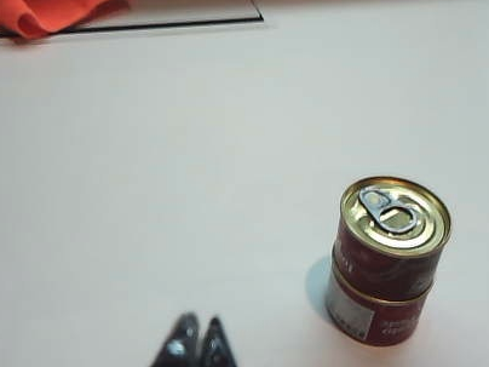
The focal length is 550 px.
finger-to-pull-tab lid gap ... 19 centimeters
